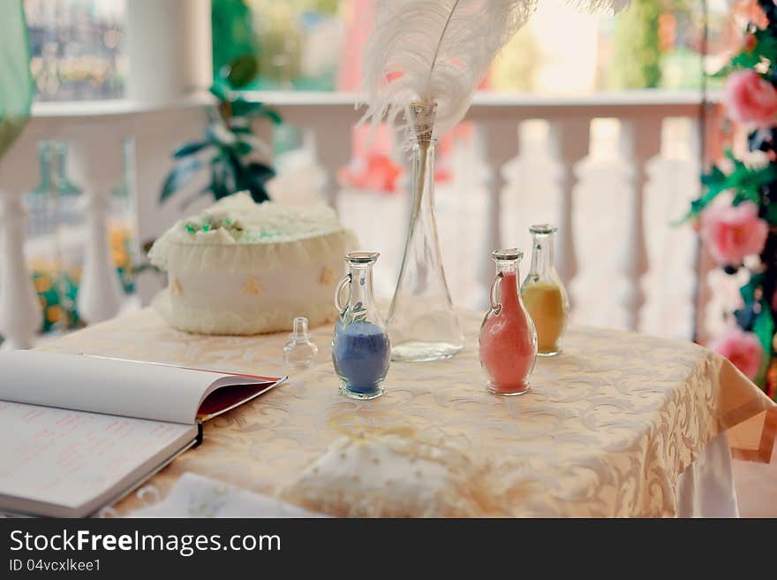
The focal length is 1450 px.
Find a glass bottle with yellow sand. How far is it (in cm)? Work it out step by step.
Position in the image: (546, 293)
Endpoints: (540, 224), (551, 354)
Apparent span = sqrt((551 - 540)^2 + (354 - 224)^2) = 130 px
Actual span: about 13.9 cm
Distance = focal length * actual span / apparent span = 1450 * 13.9 / 130 = 155.0 cm
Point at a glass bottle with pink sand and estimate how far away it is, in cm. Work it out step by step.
Position in the image: (507, 331)
Endpoints: (505, 249), (509, 394)
Apparent span = sqrt((509 - 505)^2 + (394 - 249)^2) = 145 px
Actual span: about 14.1 cm
Distance = focal length * actual span / apparent span = 1450 * 14.1 / 145 = 141.0 cm
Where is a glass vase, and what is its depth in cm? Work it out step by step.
Position in the image: (423, 265)
Endpoints: (421, 104), (423, 359)
Apparent span = sqrt((423 - 421)^2 + (359 - 104)^2) = 255 px
Actual span: about 26.8 cm
Distance = focal length * actual span / apparent span = 1450 * 26.8 / 255 = 152.4 cm
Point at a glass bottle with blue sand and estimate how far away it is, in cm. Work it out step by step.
Position in the image: (360, 331)
Endpoints: (357, 252), (362, 399)
Apparent span = sqrt((362 - 357)^2 + (399 - 252)^2) = 147 px
Actual span: about 14.0 cm
Distance = focal length * actual span / apparent span = 1450 * 14.0 / 147 = 138.1 cm
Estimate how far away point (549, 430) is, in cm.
133.0
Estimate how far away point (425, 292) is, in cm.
152.5
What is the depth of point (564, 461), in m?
1.262
